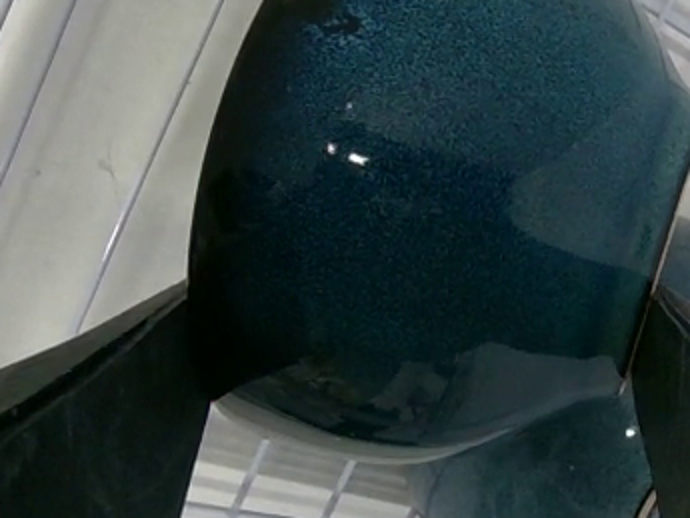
camera to pixel (411, 57) distance pls
[mm] Answer: It's roughly 115 millimeters from the lens.
Distance of pixel (17, 277) from the lens? [mm] Answer: Approximately 225 millimeters.
what is distance of pixel (555, 161) to the camera
[mm] Answer: Its depth is about 119 millimeters.
